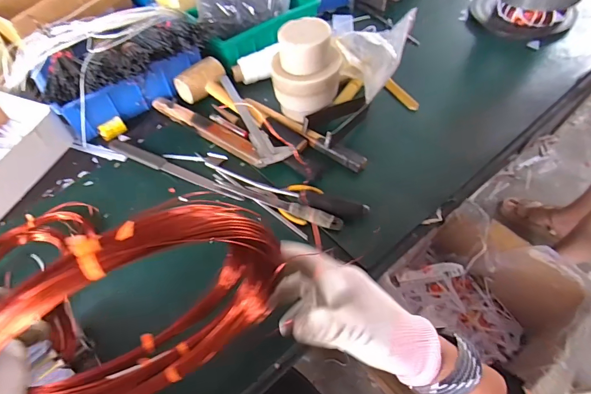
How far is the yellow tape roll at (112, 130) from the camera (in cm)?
66.7
